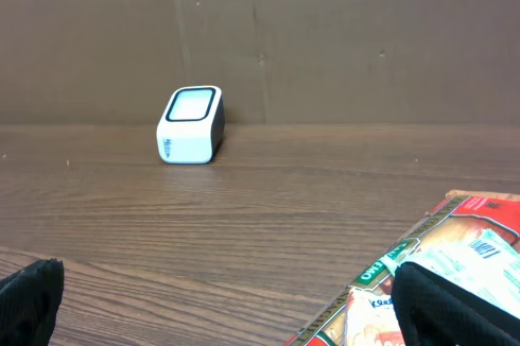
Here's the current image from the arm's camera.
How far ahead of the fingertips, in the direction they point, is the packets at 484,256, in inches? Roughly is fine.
4
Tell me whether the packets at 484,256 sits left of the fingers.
no
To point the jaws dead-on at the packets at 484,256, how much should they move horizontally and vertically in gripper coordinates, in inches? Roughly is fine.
7 right / 3 down
